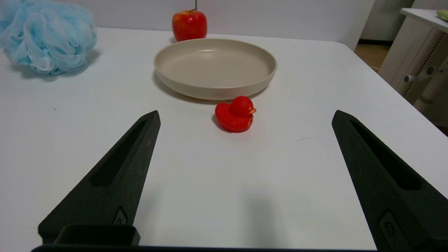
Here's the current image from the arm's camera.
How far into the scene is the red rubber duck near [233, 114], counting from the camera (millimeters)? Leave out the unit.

281

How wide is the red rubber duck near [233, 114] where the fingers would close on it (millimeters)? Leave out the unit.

49

